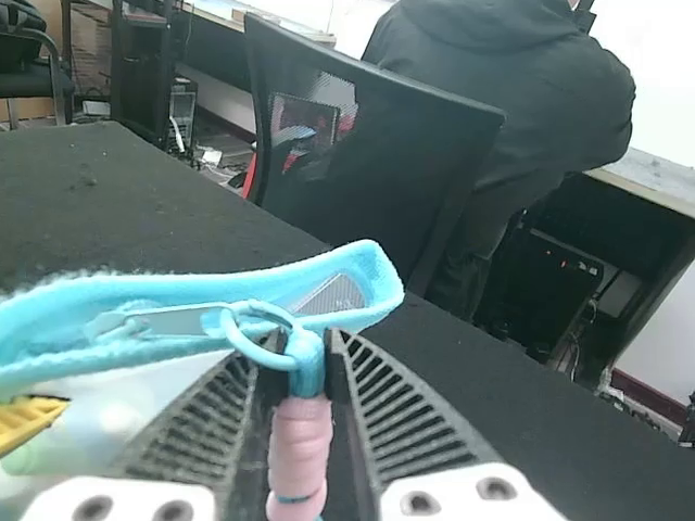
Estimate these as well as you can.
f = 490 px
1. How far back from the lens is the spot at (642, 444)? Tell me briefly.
The range from the camera to the spot at (642, 444) is 16.3 inches.
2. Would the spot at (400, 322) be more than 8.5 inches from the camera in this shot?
yes
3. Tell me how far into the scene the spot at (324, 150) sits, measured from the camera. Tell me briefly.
The range from the camera to the spot at (324, 150) is 34.9 inches.
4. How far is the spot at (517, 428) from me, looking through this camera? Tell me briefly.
Seen from the camera, the spot at (517, 428) lies at a depth of 15.5 inches.
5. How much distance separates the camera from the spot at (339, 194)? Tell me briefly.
The distance from the camera to the spot at (339, 194) is 35.8 inches.
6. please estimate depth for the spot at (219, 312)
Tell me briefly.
Along the camera's viewing axis, the spot at (219, 312) is 5.2 inches out.
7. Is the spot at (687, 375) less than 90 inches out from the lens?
yes
